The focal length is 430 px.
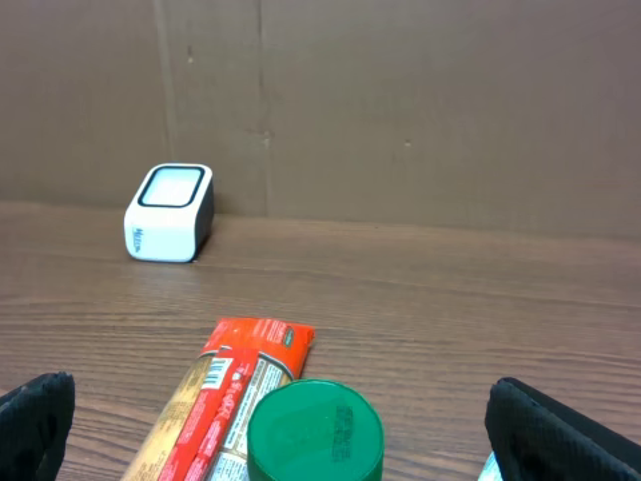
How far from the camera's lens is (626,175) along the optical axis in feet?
1.816

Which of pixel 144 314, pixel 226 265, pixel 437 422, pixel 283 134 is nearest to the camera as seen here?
pixel 437 422

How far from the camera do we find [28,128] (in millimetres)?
648

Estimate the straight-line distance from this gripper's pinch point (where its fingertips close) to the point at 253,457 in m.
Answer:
0.114

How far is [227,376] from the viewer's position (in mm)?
285

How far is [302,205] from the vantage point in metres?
0.632

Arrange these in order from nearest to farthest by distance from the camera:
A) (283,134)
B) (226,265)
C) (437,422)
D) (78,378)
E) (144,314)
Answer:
(437,422) → (78,378) → (144,314) → (226,265) → (283,134)

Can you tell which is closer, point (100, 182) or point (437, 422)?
point (437, 422)

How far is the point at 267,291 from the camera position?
45.8 centimetres

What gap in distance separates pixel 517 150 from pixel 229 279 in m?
0.388

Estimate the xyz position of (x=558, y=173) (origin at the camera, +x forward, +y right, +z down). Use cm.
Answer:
(56.3, 29.4, -8.4)

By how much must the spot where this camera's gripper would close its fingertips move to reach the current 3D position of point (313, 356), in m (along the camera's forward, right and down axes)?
(0.276, 0.002, 0.064)

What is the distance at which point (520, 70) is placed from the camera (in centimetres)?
52.0

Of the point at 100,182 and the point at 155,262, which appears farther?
the point at 100,182

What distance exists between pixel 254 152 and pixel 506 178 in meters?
0.336

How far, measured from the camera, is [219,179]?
0.634m

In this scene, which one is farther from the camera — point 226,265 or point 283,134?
point 283,134

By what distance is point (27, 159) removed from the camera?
0.673 meters

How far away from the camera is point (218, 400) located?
266 mm

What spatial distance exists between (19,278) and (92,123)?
10.69 inches

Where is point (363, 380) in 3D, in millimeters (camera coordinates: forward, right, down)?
(347, 34, 110)

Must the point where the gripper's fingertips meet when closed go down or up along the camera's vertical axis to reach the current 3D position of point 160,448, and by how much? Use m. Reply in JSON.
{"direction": "down", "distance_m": 0.089}

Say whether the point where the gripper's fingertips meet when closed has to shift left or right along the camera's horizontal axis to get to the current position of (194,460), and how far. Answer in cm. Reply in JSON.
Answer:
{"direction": "left", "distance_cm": 6.1}

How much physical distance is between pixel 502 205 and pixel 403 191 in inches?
5.03

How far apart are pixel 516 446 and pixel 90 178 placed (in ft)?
2.379

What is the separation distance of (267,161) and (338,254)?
0.585 feet

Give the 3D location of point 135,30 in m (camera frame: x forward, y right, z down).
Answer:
(0.560, -0.249, -0.284)
